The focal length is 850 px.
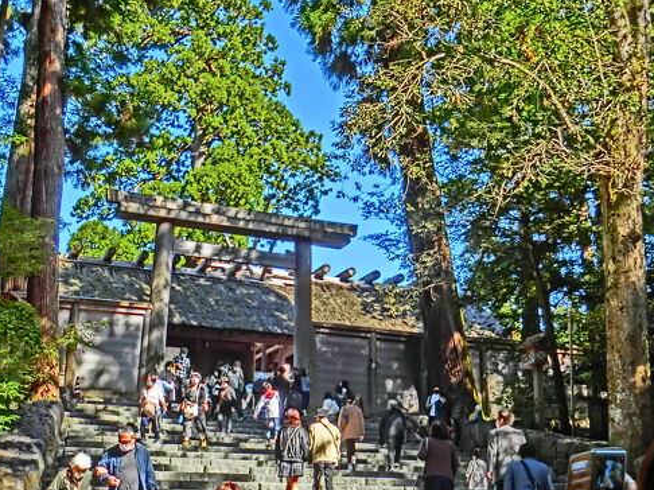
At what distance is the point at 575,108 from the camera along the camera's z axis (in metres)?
13.8

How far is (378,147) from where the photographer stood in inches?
549

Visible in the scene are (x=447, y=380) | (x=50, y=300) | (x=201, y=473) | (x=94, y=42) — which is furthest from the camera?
(x=94, y=42)

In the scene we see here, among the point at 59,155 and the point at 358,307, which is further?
the point at 358,307

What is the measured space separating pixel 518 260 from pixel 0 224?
11.6 m

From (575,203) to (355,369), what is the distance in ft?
35.9

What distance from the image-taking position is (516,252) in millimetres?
20013

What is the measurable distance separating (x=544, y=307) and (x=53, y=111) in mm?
12020

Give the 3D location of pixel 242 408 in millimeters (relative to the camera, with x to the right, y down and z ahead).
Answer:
(-2218, 4311, 22137)

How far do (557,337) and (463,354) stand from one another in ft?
17.3

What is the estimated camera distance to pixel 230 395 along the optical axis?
16482 mm

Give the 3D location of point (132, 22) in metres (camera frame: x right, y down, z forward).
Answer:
(-6.80, -7.78, 29.46)

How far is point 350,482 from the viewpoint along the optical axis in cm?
1370

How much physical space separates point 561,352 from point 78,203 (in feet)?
53.7

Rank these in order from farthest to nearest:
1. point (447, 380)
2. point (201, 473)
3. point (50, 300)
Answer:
1. point (447, 380)
2. point (50, 300)
3. point (201, 473)

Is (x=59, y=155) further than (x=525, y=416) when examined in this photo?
No

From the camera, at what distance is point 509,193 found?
13.1 metres

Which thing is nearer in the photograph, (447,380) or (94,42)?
(447,380)

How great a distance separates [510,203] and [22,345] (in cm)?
1109

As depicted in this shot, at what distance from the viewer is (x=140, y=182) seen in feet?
94.0

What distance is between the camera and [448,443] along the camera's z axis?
1056 cm

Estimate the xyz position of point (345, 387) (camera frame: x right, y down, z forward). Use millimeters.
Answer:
(403, 3166, 18818)

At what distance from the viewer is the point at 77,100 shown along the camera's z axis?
2083 cm
